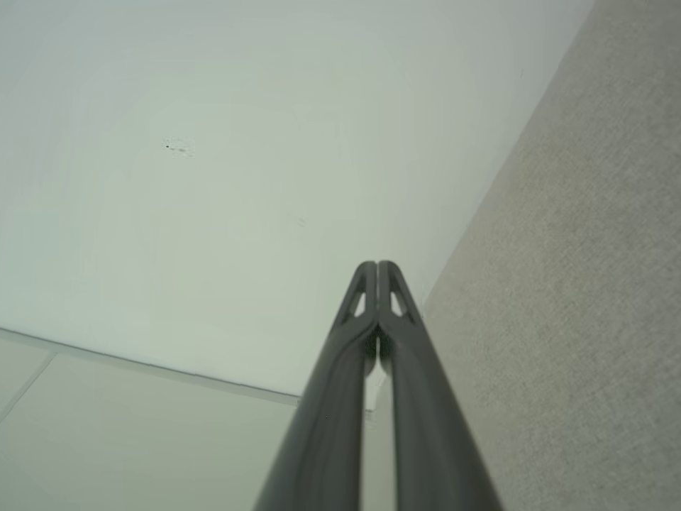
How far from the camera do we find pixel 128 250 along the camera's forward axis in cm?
83.7

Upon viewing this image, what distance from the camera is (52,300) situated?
0.926 meters

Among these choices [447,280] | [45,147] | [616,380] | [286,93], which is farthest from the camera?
[45,147]

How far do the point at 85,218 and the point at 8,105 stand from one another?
23.6 cm

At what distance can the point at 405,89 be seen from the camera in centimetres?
53.4

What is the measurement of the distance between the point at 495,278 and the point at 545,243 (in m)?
0.074

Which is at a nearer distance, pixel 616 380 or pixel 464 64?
pixel 616 380

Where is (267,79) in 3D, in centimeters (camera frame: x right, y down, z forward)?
(-11.6, -28.4, 57.0)

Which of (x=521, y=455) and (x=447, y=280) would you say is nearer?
(x=521, y=455)

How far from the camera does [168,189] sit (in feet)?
2.427

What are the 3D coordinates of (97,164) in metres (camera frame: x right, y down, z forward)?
(-0.479, -0.181, 0.724)

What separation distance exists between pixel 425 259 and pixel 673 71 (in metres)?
0.561

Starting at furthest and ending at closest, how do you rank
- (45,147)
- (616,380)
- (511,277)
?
(45,147) > (511,277) > (616,380)

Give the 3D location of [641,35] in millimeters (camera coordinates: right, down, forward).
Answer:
(200, -148, 203)

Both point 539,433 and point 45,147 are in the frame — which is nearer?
point 539,433

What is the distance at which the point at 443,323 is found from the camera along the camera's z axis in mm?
431

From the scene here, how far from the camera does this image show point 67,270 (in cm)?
85.5

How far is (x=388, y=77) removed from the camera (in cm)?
52.9

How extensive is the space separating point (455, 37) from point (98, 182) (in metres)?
0.723

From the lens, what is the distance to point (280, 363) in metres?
1.034

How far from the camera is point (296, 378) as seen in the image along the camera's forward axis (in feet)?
3.459

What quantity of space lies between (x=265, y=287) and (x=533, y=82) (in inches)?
26.93

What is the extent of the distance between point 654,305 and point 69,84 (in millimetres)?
873
